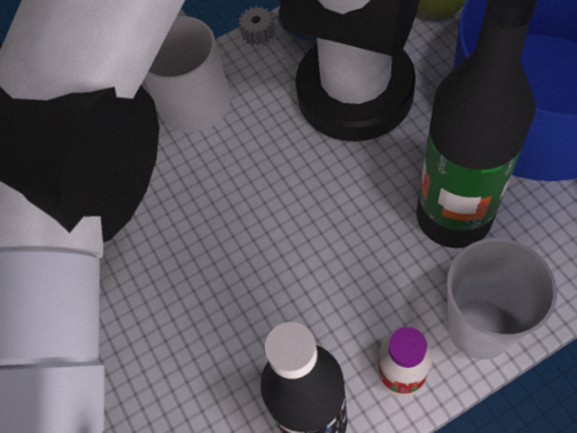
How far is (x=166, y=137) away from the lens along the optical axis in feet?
2.50

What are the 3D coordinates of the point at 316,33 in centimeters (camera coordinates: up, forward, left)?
(16.8, 62.5, -2.6)

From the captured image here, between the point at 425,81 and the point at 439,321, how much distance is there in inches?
11.07

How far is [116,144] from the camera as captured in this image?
389 millimetres

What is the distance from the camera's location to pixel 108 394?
0.63 meters

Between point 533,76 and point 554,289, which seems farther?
point 533,76

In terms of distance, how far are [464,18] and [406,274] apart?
0.26m

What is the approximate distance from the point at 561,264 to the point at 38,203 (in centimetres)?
49.2

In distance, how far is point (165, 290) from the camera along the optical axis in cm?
67.6

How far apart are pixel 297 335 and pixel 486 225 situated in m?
0.30

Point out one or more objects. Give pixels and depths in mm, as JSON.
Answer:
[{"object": "mug", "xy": [195, 89], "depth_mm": 701}, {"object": "bottle", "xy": [404, 362], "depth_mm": 532}]

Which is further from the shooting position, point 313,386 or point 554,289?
point 554,289

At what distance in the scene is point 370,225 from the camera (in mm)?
688

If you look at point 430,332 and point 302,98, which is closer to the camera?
point 430,332

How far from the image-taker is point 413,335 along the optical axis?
54.1 centimetres

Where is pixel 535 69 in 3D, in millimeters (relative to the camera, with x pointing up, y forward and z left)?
(164, 752, -274)

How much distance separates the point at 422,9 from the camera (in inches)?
30.83

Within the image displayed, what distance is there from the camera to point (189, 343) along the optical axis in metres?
0.65
